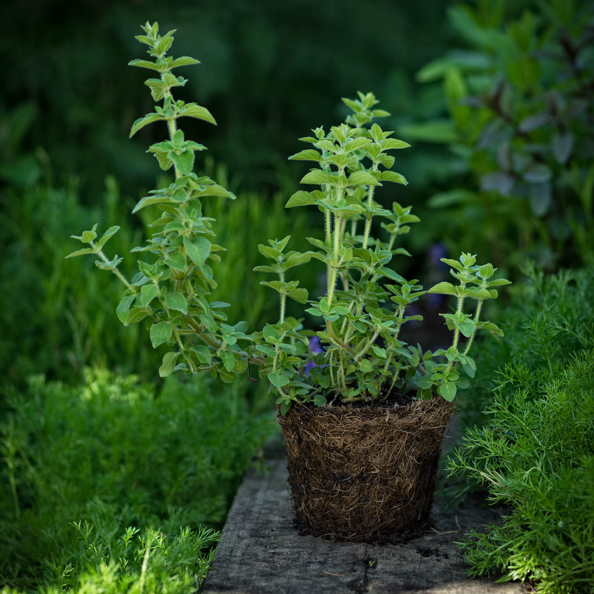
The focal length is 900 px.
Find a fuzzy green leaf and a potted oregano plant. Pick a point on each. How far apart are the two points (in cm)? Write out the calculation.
Fuzzy green leaf: at (197, 113), depth ≈ 55.4 cm
Potted oregano plant: at (360, 318), depth ≈ 57.6 cm
Difference in the image plane ≈ 16.2 cm
Depth difference = 57.6 - 55.4 = 2.2 cm
Total distance = √(difference in the image plane² + depth difference²) = √(16.2² + 2.2²) = 16.3 cm
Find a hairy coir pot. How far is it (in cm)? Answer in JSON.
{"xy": [364, 467], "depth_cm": 59.4}
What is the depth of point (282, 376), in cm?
58.3
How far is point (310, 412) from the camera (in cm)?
59.7
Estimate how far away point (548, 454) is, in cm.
57.0
